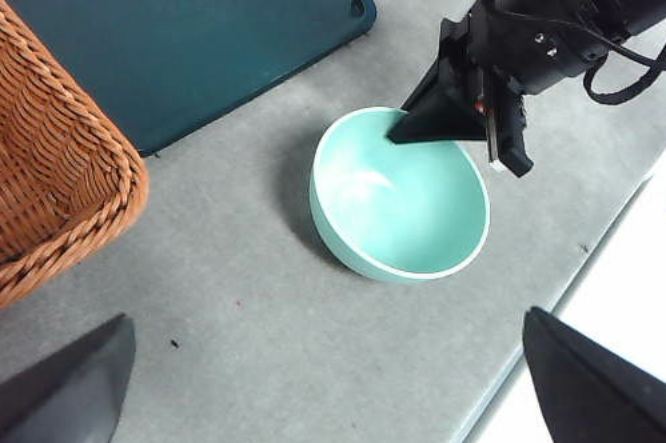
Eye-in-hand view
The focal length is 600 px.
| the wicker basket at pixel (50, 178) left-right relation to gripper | left |
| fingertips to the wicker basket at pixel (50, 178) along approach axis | 22 centimetres |
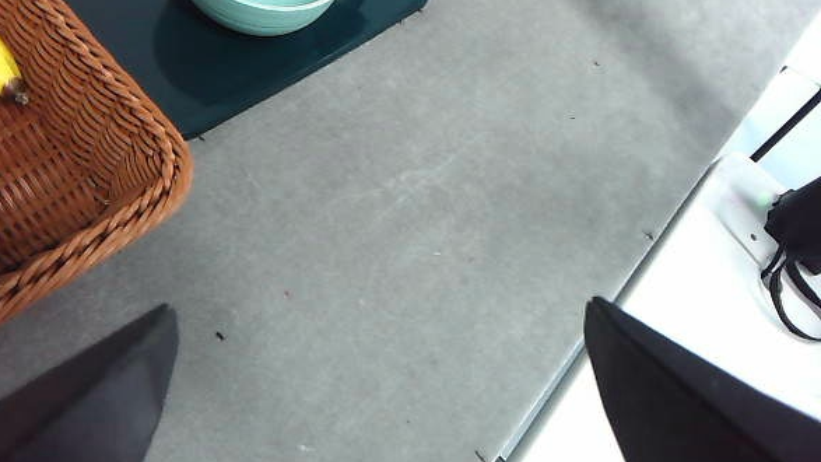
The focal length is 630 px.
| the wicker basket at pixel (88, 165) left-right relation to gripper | left |
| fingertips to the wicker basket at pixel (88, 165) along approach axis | 22 centimetres |
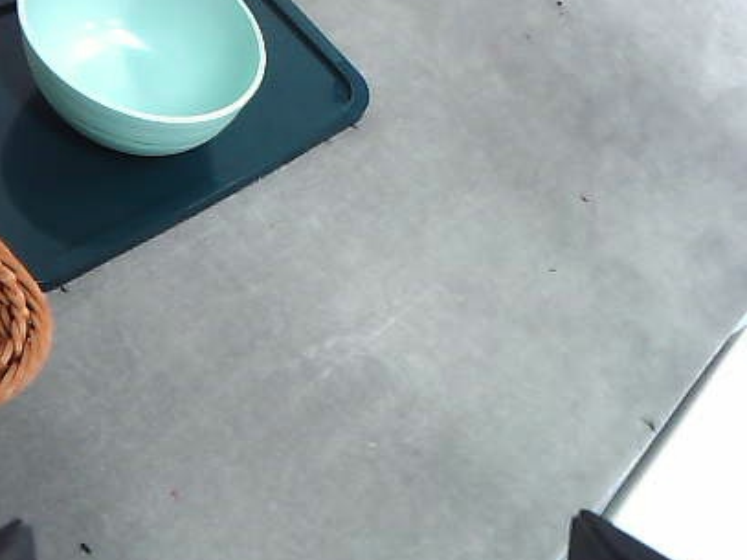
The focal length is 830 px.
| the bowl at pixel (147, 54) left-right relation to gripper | left |
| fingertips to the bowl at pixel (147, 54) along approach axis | 39 centimetres |
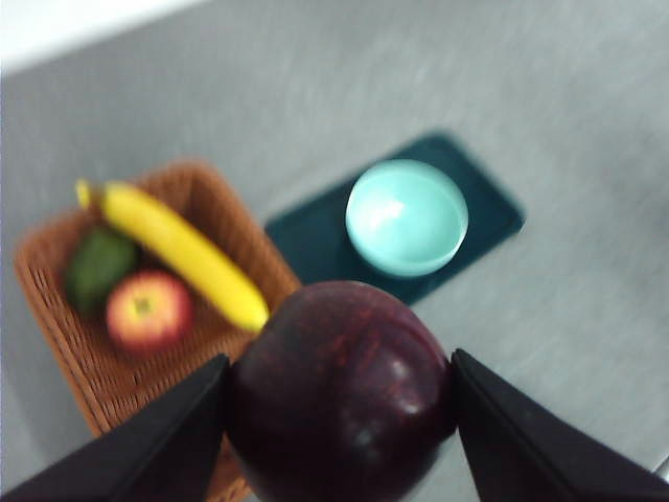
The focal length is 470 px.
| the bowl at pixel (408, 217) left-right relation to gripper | right |
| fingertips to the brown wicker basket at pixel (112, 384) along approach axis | 24 centimetres |
